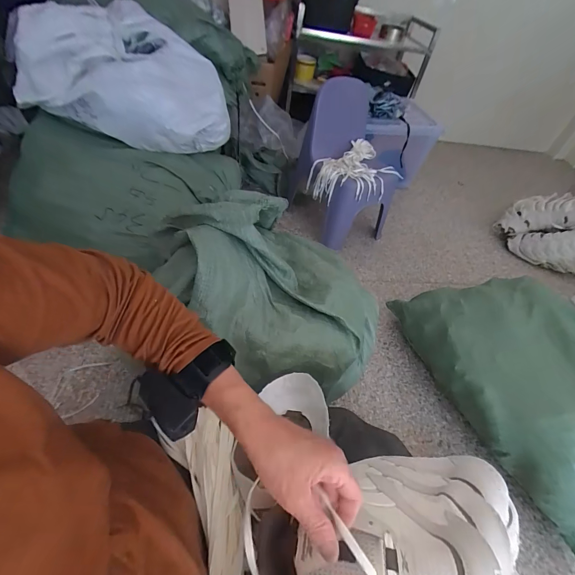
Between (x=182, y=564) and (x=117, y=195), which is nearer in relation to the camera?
(x=182, y=564)

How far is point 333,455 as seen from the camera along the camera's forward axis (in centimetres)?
29.4

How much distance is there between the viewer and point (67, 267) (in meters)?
0.273

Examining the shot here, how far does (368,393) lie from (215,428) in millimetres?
630

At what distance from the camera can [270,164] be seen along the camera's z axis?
1.529 meters

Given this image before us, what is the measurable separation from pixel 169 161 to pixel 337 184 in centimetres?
61.5

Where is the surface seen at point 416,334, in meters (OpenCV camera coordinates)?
(0.413, 0.149, 1.012)

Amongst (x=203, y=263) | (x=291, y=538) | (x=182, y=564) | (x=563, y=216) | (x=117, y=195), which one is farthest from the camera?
(x=563, y=216)

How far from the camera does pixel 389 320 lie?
1.189m

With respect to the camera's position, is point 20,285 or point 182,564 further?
point 182,564

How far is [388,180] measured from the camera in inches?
49.21

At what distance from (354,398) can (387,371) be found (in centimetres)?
15.8

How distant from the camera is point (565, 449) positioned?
2.312 feet

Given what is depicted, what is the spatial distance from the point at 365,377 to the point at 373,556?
745 millimetres

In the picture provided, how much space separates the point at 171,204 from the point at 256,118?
2.620 feet

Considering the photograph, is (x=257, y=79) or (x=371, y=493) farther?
(x=257, y=79)

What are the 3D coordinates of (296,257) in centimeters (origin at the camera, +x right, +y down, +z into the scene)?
(2.0, -7.3, 74.8)

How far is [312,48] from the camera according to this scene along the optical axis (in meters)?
1.526

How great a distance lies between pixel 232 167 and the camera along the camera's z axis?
44.55 inches

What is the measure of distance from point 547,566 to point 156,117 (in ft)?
5.008

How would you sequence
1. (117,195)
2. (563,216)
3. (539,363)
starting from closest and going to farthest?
(539,363)
(117,195)
(563,216)

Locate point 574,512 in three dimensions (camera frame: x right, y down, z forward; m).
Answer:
(0.614, 0.480, 0.696)

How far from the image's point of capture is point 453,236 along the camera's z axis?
1.589 m
